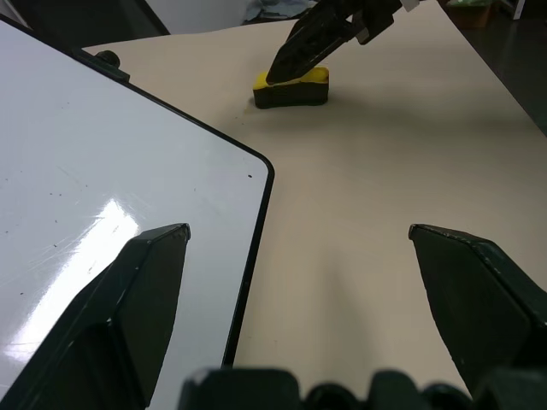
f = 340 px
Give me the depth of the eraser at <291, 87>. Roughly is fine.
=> approx. 0.30 meters
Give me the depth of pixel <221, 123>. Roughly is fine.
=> approx. 0.30 meters
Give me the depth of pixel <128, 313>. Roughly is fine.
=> approx. 0.06 meters
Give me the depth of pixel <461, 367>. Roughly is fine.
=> approx. 0.08 meters
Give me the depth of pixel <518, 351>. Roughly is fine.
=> approx. 0.06 meters
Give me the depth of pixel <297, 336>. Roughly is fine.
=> approx. 0.16 meters
